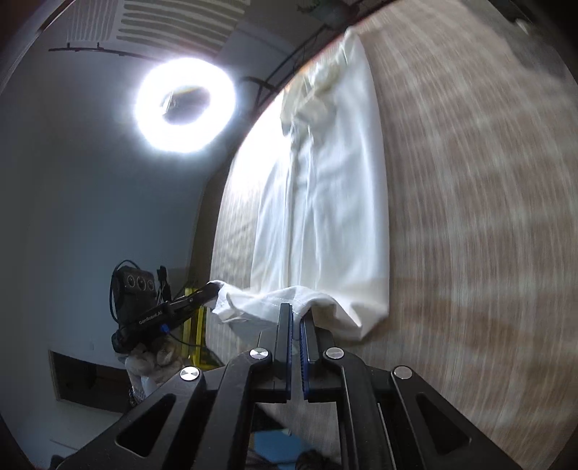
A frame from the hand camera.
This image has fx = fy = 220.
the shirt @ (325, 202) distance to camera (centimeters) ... 19.2
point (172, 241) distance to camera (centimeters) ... 226.7
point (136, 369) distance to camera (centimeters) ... 22.8
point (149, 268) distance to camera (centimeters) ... 214.9
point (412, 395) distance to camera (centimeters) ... 5.0
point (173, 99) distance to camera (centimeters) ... 46.6
